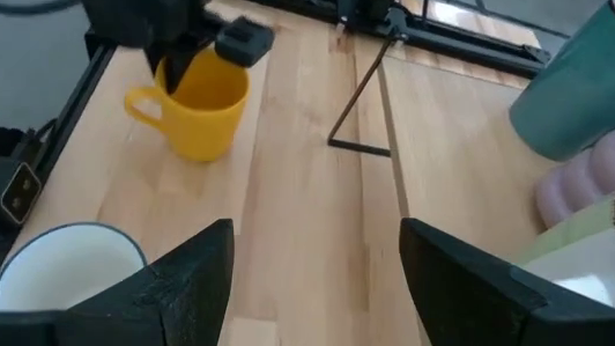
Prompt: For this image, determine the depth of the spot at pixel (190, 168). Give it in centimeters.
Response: approx. 40.9 cm

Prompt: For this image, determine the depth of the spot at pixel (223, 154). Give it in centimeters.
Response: approx. 43.2 cm

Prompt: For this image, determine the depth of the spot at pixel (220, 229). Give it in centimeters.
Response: approx. 9.6 cm

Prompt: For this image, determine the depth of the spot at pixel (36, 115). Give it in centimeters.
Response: approx. 125.3 cm

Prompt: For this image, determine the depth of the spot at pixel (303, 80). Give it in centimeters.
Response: approx. 54.1 cm

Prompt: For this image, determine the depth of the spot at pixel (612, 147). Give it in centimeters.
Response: approx. 26.0 cm

